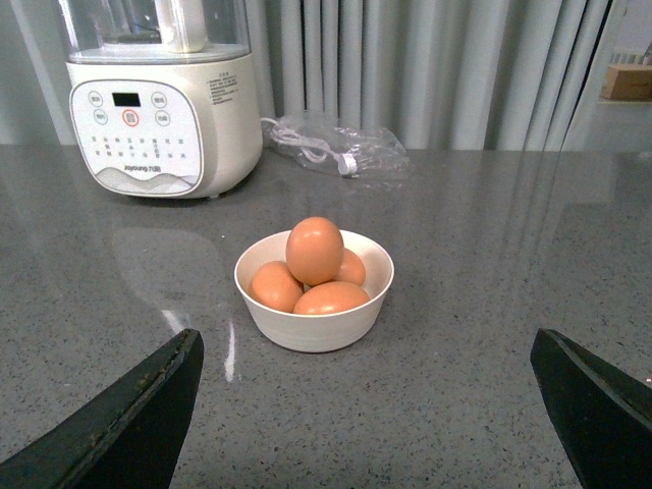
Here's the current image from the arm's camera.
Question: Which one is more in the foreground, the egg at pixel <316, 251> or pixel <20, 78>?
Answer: the egg at pixel <316, 251>

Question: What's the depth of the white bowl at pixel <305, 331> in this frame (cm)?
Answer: 27.0 cm

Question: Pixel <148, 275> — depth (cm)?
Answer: 37.9 cm

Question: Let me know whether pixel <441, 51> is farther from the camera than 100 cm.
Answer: no

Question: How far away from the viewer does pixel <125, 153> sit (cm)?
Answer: 46.2 cm

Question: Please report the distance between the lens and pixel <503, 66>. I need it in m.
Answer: 0.667 m

